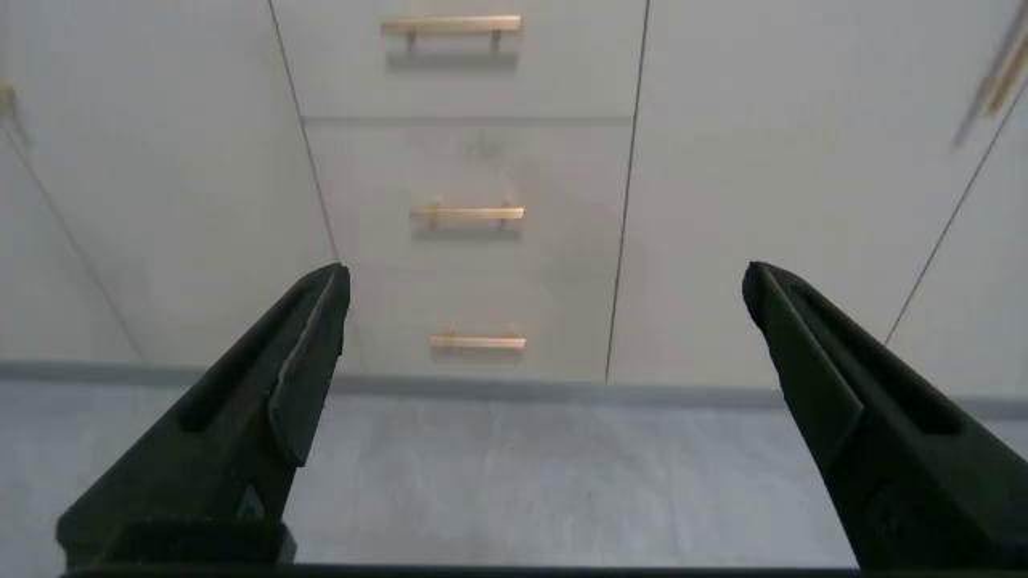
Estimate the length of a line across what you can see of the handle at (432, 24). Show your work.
True span ~ 14.7 cm
Edge pixels: (381, 26), (521, 23)
Apparent span = sqrt((521 - 381)**2 + (26 - 23)**2) = 140 px
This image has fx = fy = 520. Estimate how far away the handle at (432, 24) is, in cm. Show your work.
Depth = focal length * true span / apparent span = 520 * 14.7 / 140 = 54.6 cm
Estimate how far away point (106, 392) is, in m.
1.024
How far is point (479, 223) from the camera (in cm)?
70.1
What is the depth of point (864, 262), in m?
0.717
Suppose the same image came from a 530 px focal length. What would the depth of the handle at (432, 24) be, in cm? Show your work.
Depth = focal length * true span / apparent span = 530 * 14.7 / 140 = 55.6 cm
